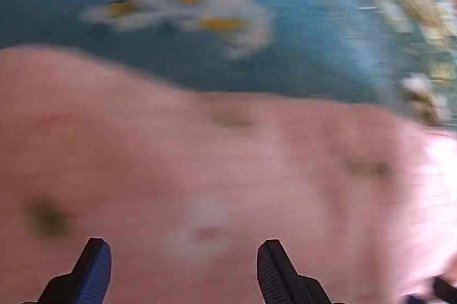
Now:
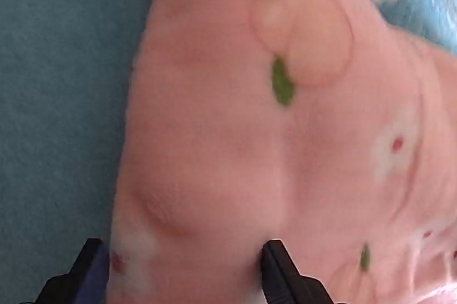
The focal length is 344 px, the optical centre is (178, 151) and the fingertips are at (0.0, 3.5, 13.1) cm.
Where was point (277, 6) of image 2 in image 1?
[37, 152]
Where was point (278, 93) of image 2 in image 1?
[49, 230]
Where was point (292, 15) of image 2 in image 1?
[49, 157]
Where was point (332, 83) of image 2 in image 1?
[97, 207]
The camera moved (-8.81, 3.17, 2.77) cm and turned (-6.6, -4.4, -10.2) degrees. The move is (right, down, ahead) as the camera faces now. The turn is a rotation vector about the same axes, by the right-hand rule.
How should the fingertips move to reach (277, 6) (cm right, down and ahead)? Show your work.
In image 1: (37, 152)
Lens distortion: too large to triangulate
Depth by eye ≈ 11.4 cm
Right of the camera ≈ 3.6 cm
Down from the camera ≈ -5.3 cm
From the fingertips = (right, down, depth) - fingertips = (3.6, -5.3, 11.4) - (0.0, 3.5, 13.1) = (3.6, -8.8, -1.7) cm
Between the fingers? no
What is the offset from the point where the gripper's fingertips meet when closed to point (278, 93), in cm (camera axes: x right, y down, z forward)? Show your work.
In image 1: (49, 230)
Lens distortion: too large to triangulate
Depth by eye ≈ 11.5 cm
Right of the camera ≈ 3.5 cm
Down from the camera ≈ -2.0 cm
From the fingertips = (right, down, depth) - fingertips = (3.5, -2.0, 11.5) - (0.0, 3.5, 13.1) = (3.5, -5.5, -1.6) cm
Between the fingers? no
